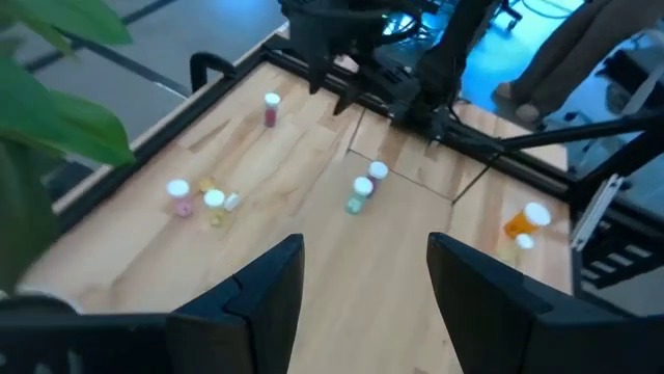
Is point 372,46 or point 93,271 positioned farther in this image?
point 93,271

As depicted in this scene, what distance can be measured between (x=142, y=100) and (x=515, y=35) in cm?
305.0

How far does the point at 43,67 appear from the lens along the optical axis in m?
1.670

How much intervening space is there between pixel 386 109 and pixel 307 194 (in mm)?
283

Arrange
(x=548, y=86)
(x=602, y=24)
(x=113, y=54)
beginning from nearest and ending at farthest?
(x=602, y=24) < (x=113, y=54) < (x=548, y=86)

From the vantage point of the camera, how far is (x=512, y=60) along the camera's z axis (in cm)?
269.0

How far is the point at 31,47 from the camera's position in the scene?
5.656 ft

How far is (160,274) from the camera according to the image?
0.439 meters

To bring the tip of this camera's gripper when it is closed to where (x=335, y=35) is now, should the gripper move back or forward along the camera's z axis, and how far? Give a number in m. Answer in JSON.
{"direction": "forward", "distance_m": 0.204}

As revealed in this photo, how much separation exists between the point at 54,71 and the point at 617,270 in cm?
237.3

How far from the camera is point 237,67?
0.688m

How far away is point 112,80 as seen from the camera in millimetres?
1714

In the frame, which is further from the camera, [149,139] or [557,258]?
[557,258]

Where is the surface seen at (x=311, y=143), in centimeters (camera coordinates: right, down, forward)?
(-4.4, -8.7, 63.4)

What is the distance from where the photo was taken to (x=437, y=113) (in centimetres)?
70.3

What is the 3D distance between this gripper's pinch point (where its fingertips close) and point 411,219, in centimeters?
43.2

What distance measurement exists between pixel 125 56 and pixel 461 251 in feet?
7.345

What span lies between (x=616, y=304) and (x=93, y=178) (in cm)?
211.5

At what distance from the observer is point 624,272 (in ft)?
2.433

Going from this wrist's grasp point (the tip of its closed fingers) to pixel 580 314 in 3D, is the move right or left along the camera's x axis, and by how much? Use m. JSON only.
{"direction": "right", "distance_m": 0.033}

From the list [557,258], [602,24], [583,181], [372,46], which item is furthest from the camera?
[602,24]

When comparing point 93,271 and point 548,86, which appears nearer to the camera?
point 93,271

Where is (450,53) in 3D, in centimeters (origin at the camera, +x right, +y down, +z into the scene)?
(20.1, -23.7, 58.1)

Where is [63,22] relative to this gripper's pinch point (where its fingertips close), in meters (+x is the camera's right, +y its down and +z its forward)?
(-0.114, -0.083, 0.017)

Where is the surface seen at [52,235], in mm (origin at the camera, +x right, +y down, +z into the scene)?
(-96, 15, 112)

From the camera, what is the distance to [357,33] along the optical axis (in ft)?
1.081
